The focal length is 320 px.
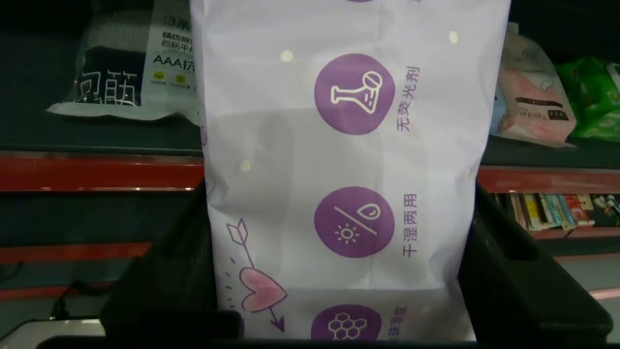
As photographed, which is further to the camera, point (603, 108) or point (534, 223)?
point (534, 223)

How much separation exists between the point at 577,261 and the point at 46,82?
5.530 ft

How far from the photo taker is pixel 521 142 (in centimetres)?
43.3

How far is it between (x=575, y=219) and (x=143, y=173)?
1.113 metres

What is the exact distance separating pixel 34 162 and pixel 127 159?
81mm

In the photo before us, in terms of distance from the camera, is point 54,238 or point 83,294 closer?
point 54,238

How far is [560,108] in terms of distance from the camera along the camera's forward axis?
1.387 feet

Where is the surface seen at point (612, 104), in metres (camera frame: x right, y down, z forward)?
(0.406, -0.094, 0.415)

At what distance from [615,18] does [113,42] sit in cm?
77.6

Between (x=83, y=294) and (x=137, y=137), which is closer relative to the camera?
(x=137, y=137)

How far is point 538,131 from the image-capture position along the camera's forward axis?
412 millimetres

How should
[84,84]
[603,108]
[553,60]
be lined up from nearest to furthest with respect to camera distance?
1. [84,84]
2. [603,108]
3. [553,60]

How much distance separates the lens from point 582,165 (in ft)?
1.462

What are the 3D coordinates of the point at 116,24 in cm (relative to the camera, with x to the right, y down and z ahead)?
(-19.1, -15.1, 31.7)

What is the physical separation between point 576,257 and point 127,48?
5.285 ft

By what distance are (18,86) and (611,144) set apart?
77.0cm

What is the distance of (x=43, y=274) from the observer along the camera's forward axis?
91.4cm

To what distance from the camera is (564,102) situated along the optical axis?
427 millimetres

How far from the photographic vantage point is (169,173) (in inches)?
12.78

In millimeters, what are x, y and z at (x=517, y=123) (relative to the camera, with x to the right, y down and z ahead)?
(271, -65, 401)

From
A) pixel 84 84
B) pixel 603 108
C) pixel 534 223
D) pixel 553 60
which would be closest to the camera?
pixel 84 84

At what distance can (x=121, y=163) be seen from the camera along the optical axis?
0.309 m

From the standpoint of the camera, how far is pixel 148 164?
315mm
